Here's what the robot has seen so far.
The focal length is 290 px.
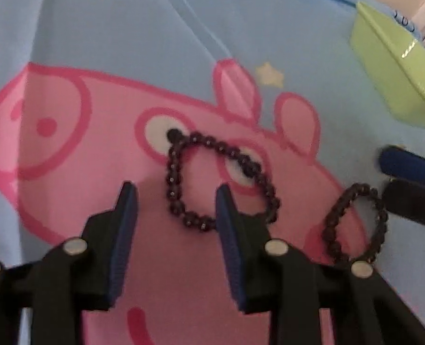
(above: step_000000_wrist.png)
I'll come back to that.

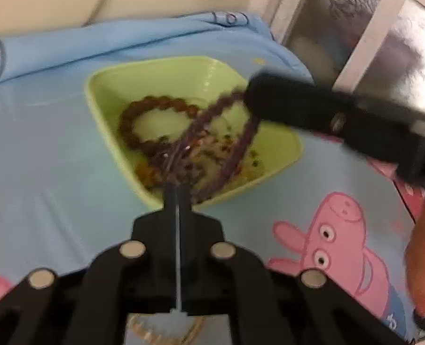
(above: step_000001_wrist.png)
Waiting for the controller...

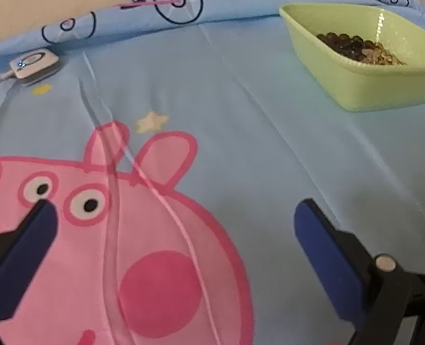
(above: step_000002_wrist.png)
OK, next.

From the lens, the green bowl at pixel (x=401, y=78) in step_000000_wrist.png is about 9.3 inches away.
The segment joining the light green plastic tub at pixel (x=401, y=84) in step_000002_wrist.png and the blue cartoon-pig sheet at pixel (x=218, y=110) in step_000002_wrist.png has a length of 6.3 inches.
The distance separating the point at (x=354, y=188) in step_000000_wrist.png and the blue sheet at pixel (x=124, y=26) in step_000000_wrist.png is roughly 7.5 inches.
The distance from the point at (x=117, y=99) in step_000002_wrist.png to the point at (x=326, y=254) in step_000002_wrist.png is 8.9 inches.
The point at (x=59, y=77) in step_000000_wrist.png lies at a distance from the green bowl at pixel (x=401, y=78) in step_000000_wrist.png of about 11.7 inches.
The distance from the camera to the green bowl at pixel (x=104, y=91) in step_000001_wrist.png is 10.3 inches.
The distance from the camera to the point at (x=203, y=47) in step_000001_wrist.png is 17.0 inches.
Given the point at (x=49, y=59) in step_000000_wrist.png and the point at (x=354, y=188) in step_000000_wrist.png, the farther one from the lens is the point at (x=354, y=188) in step_000000_wrist.png.
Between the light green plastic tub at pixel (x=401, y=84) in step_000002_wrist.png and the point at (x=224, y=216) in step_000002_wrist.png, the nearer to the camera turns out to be the point at (x=224, y=216) in step_000002_wrist.png.
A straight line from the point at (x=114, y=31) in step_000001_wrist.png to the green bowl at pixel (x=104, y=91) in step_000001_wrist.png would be 5.3 inches long.
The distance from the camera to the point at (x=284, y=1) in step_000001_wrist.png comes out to 21.4 inches.
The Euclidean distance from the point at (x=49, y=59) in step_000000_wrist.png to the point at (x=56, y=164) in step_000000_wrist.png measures 2.6 inches.
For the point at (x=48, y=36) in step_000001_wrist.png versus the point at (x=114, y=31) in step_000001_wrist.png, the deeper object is the point at (x=114, y=31) in step_000001_wrist.png.
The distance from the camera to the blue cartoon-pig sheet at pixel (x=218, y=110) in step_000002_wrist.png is 9.2 inches.
